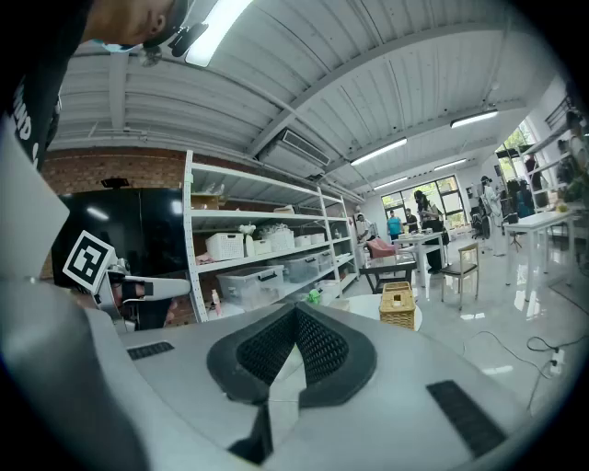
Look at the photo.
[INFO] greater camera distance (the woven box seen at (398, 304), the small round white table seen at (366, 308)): The small round white table
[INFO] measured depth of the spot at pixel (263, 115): 1.58 meters
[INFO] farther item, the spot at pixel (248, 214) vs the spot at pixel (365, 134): The spot at pixel (365, 134)
